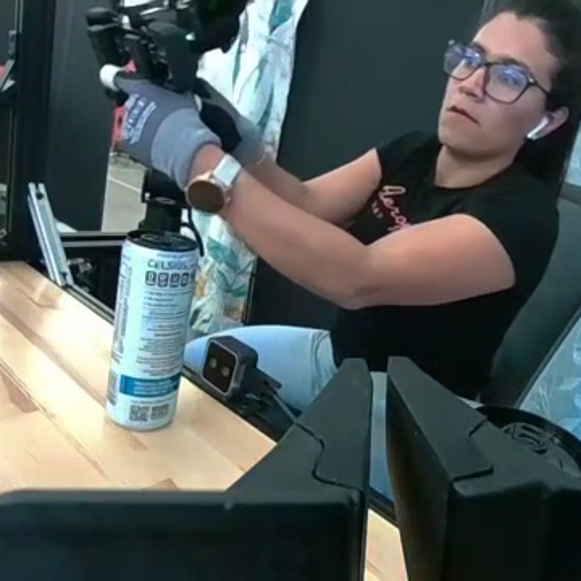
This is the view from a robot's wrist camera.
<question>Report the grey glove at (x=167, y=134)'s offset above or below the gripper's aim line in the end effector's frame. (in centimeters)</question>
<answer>up 3.4</answer>
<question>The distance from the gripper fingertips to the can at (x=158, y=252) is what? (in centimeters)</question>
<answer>31.9</answer>
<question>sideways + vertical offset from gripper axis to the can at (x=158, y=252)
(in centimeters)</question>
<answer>left 13.8, down 4.8</answer>
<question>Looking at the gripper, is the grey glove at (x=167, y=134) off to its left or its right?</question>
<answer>left</answer>
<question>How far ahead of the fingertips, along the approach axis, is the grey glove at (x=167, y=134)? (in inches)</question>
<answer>13.3</answer>
